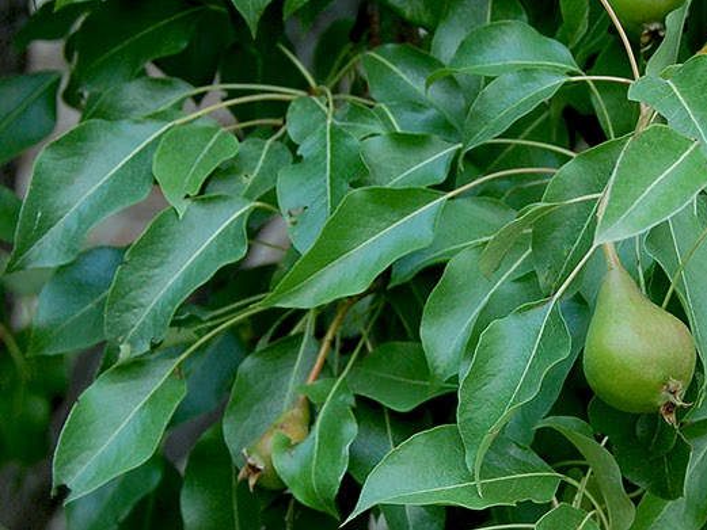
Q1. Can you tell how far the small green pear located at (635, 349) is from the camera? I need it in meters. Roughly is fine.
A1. 0.77m

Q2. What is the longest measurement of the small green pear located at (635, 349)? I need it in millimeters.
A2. 55mm

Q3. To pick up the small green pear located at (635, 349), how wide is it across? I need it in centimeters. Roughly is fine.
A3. 3cm

